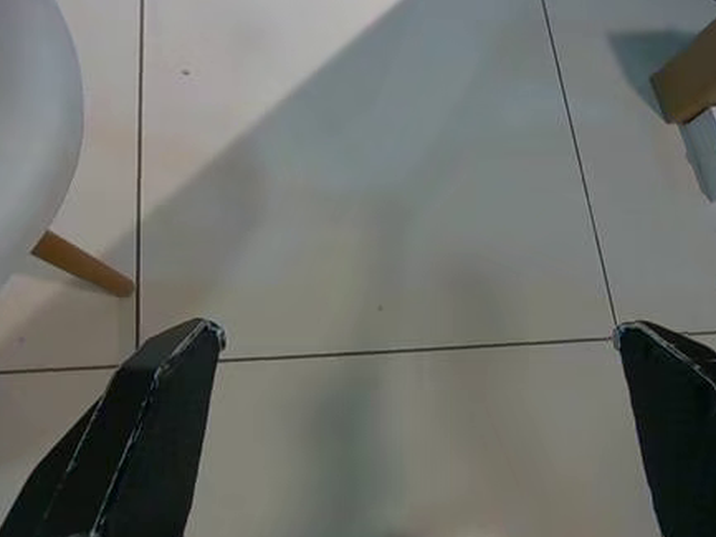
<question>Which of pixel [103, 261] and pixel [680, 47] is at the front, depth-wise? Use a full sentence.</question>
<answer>Depth-wise, of pixel [103, 261] and pixel [680, 47], the nearer is pixel [103, 261].</answer>
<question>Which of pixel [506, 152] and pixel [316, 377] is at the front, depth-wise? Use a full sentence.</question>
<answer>Depth-wise, of pixel [506, 152] and pixel [316, 377], the nearer is pixel [316, 377].</answer>
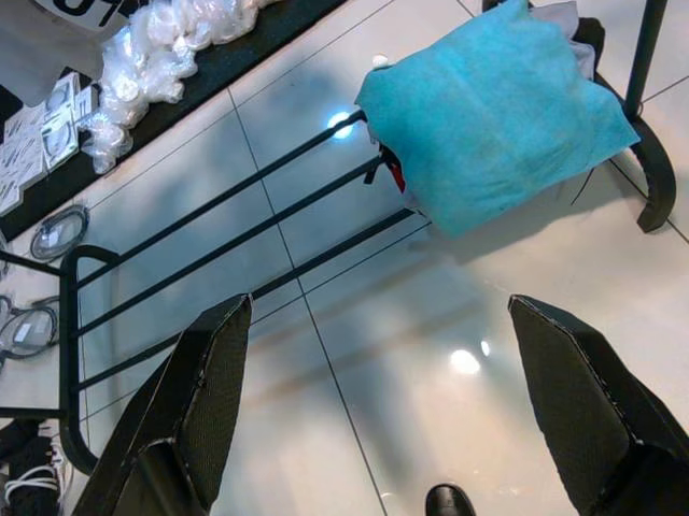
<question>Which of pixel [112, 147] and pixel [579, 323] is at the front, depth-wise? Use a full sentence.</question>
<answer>Depth-wise, of pixel [112, 147] and pixel [579, 323], the nearer is pixel [579, 323].</answer>
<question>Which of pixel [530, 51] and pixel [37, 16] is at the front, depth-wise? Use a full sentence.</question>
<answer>Depth-wise, of pixel [530, 51] and pixel [37, 16], the nearer is pixel [37, 16].</answer>
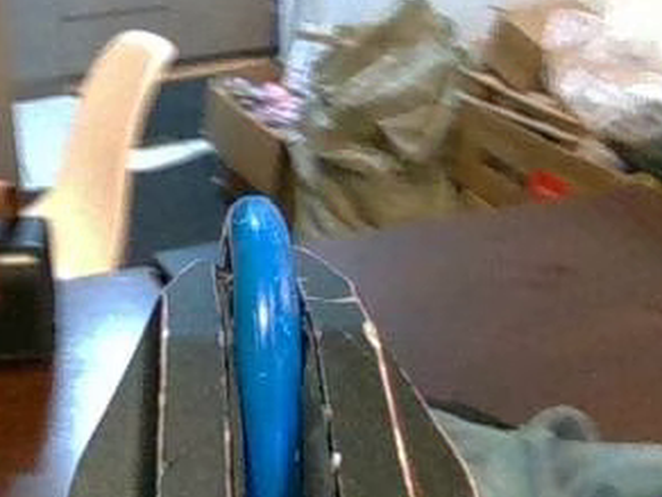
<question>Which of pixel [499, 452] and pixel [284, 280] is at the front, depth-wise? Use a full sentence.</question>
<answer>Depth-wise, of pixel [499, 452] and pixel [284, 280], the nearer is pixel [284, 280].</answer>
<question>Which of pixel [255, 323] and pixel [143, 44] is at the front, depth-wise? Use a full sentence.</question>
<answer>Depth-wise, of pixel [255, 323] and pixel [143, 44], the nearer is pixel [255, 323].</answer>
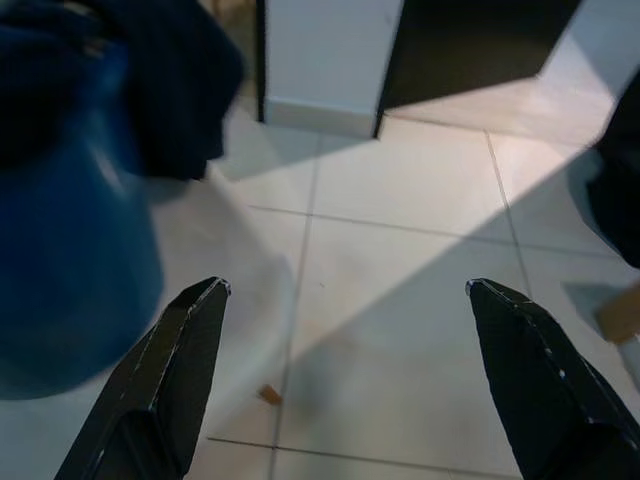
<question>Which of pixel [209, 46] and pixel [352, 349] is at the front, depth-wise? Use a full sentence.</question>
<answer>Depth-wise, of pixel [209, 46] and pixel [352, 349], the nearer is pixel [209, 46].</answer>
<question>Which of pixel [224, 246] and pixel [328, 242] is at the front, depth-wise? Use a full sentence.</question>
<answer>Depth-wise, of pixel [224, 246] and pixel [328, 242], the nearer is pixel [224, 246].</answer>
